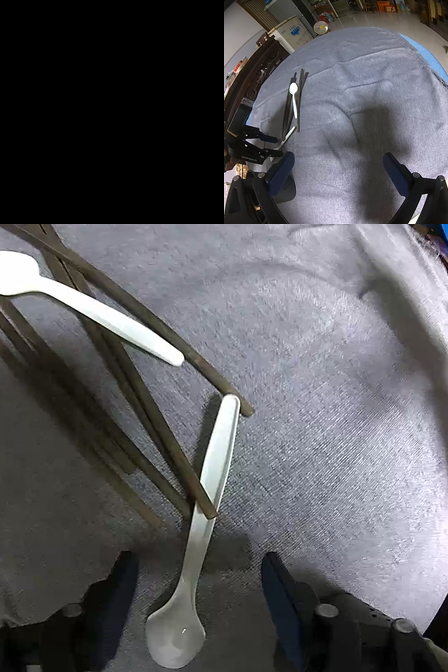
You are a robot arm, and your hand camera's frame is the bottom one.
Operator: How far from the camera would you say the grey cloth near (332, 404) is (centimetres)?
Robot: Somewhere near 18.0 centimetres.
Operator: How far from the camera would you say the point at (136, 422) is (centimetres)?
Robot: Somewhere near 14.6 centimetres.
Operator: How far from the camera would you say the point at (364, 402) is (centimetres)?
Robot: Somewhere near 18.8 centimetres.
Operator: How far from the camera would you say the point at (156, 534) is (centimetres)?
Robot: Somewhere near 14.8 centimetres.
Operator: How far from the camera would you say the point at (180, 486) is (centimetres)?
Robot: Somewhere near 14.8 centimetres.
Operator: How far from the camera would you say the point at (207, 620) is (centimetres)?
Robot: Somewhere near 15.0 centimetres.
